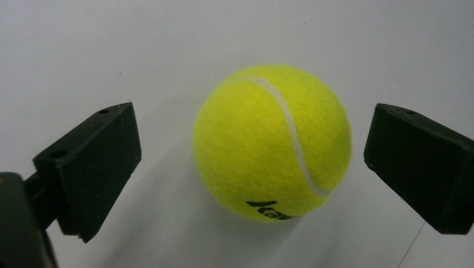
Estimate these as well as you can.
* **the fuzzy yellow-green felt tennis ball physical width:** 5.7 cm
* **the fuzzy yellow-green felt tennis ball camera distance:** 7.5 cm
